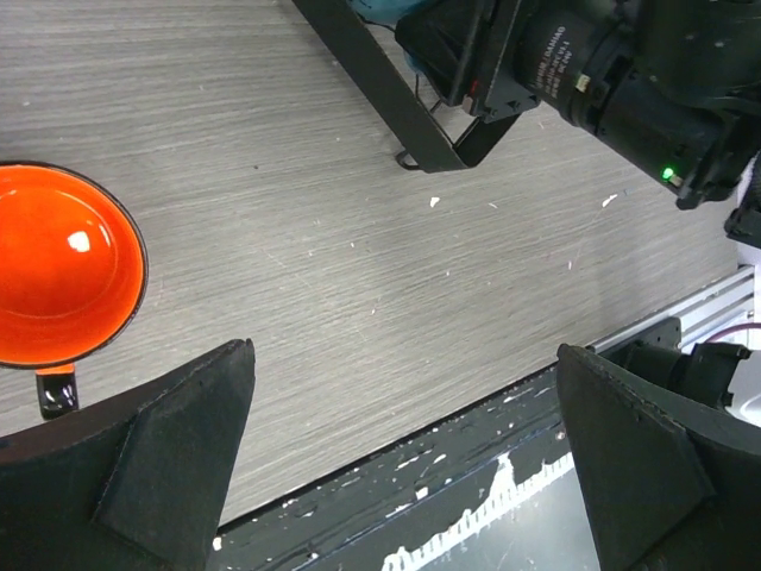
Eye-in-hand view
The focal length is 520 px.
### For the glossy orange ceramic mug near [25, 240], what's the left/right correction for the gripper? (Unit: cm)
21.0 cm to the left, approximately.

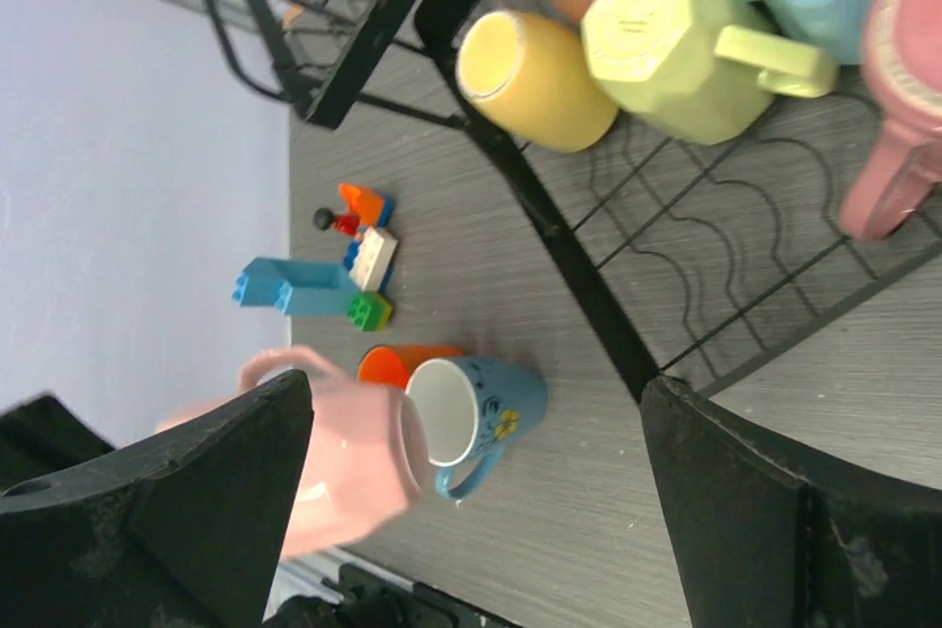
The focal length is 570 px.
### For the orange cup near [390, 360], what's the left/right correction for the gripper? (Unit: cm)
8.3 cm to the left, approximately.

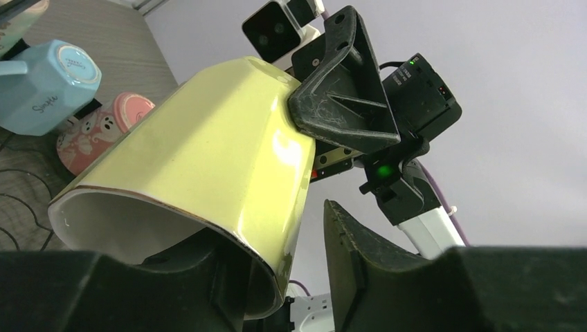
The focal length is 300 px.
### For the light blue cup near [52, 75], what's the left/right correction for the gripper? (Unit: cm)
25.5 cm to the left, approximately.

